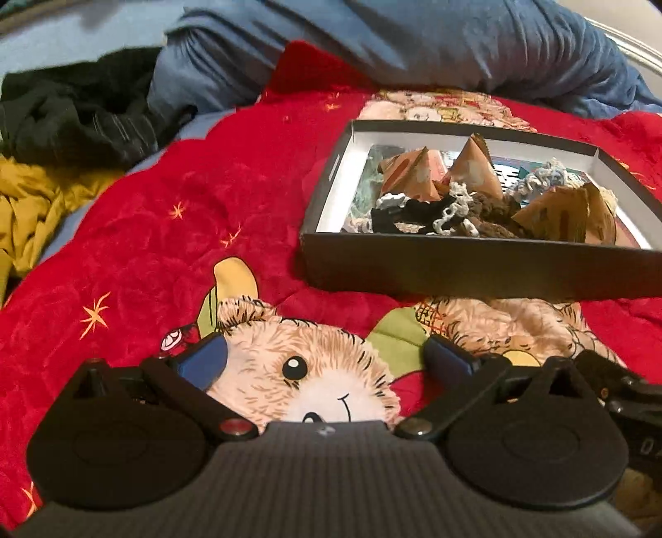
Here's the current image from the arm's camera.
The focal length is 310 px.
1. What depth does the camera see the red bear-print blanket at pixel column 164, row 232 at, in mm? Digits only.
225
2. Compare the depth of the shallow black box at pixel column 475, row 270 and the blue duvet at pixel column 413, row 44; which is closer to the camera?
shallow black box
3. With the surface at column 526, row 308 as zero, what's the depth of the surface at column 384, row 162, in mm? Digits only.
135
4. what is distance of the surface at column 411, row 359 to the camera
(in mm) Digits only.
139
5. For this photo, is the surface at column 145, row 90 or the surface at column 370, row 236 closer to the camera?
surface at column 370, row 236
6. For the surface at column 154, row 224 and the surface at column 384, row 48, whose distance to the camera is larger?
surface at column 384, row 48
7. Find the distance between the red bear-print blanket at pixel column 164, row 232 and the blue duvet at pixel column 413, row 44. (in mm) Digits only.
549
